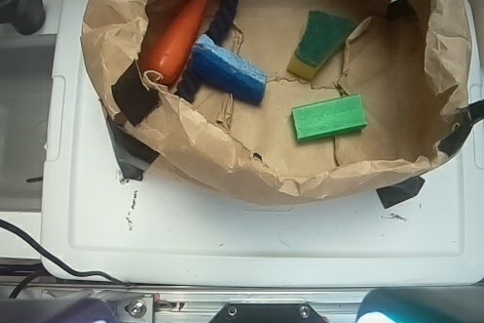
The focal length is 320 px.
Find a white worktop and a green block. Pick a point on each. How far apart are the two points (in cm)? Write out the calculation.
White worktop: pixel (262, 230), depth ≈ 28.1 cm
Green block: pixel (330, 119), depth ≈ 27.2 cm
Gap in the image plane ≈ 11.1 cm
Depth gap = 28.1 - 27.2 = 0.9 cm
Total distance = sqrt(gap in the image plane^2 + depth gap^2) = sqrt(11.1^2 + 0.9^2) = 11.1 cm
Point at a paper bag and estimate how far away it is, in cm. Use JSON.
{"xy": [222, 158], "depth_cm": 16.7}
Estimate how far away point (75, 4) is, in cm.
30.1
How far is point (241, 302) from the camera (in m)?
0.27
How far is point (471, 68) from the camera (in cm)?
29.0
